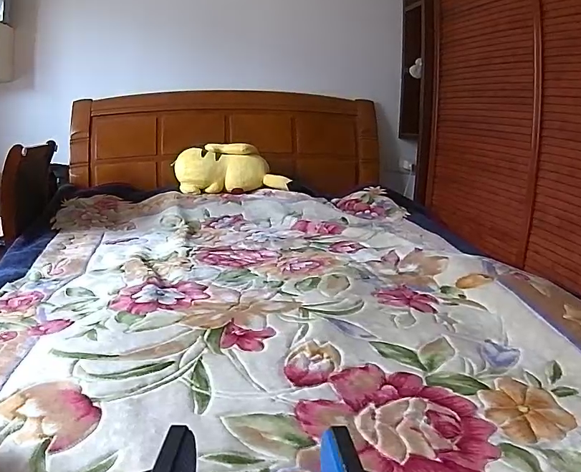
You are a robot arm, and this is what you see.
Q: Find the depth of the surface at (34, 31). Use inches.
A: 67 inches
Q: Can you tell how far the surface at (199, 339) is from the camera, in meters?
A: 0.67 meters
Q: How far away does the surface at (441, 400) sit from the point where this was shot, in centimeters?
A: 54 centimeters
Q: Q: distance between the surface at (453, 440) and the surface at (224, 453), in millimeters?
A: 271 millimeters
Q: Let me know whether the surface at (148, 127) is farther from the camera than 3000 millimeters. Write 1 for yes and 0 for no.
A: 0
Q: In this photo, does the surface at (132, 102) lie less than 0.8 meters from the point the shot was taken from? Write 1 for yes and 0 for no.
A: 0
